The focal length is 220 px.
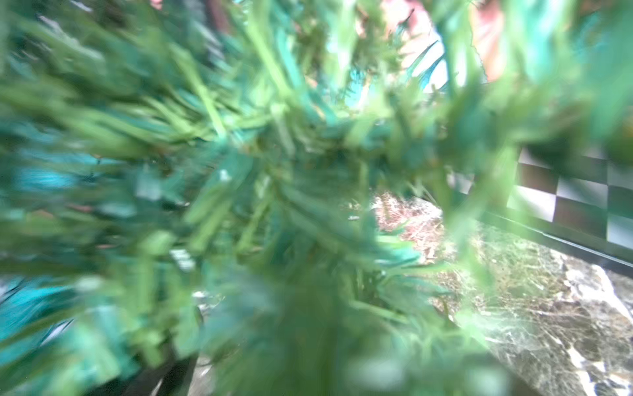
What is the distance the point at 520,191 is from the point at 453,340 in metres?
0.21

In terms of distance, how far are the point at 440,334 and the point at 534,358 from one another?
154mm

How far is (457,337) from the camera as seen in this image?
8.1cm

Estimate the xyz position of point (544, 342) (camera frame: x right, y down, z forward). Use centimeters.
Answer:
(17.3, 10.4, 16.4)

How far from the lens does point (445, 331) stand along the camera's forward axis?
78 mm

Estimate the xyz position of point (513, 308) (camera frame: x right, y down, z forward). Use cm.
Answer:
(16.5, 8.9, 18.0)

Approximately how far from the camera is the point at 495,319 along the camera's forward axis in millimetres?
178

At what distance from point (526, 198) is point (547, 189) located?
2.3cm

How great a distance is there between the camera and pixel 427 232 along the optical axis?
0.23 meters

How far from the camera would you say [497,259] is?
0.674 ft

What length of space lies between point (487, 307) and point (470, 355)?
6.13 inches

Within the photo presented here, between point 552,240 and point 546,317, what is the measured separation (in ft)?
0.21

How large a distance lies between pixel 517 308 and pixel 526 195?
97 millimetres

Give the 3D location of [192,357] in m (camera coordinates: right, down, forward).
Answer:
(-0.044, 0.058, 0.083)

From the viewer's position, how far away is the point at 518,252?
0.20m

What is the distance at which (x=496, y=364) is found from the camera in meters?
0.06

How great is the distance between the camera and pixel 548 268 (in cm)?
19.2

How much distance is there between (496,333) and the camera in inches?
6.77

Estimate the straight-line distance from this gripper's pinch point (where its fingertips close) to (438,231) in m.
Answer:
0.19

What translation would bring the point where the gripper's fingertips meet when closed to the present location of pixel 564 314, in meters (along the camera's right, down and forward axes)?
(0.196, 0.038, 0.076)
